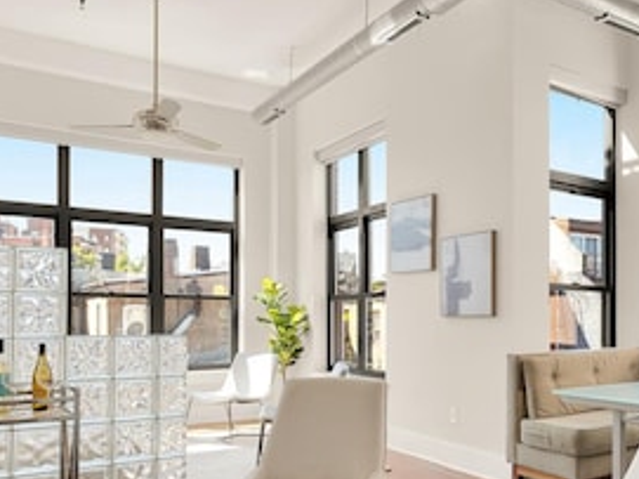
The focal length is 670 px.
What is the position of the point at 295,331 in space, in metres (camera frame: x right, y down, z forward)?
(-0.21, 0.99, 7.08)

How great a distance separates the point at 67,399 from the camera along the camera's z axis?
116 inches

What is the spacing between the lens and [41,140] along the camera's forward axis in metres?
7.12

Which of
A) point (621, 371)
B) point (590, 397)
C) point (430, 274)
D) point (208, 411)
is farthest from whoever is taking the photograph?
point (208, 411)

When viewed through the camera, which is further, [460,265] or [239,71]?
[239,71]

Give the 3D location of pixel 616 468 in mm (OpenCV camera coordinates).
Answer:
(1668, 1281, 3400)

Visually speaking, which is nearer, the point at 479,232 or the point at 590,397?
the point at 590,397

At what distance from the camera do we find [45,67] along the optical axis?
694 centimetres

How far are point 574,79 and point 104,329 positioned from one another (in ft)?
16.9

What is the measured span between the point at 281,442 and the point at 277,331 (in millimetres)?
4553

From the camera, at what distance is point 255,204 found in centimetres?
788

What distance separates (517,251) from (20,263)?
305 cm

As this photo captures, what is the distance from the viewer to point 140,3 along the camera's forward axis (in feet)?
19.9

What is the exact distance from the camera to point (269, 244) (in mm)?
7865

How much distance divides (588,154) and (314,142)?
10.2ft

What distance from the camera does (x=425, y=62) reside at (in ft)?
18.7

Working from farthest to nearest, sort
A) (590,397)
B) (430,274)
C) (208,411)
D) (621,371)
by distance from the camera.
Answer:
1. (208,411)
2. (430,274)
3. (621,371)
4. (590,397)

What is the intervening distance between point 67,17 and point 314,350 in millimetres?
3825

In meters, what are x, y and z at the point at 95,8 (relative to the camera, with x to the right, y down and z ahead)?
(-1.78, -1.87, 6.23)

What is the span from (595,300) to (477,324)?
1161 mm

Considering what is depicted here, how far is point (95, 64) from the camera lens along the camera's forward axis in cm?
713

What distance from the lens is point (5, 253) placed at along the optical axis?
9.94 ft

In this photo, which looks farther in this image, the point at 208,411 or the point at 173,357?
the point at 208,411
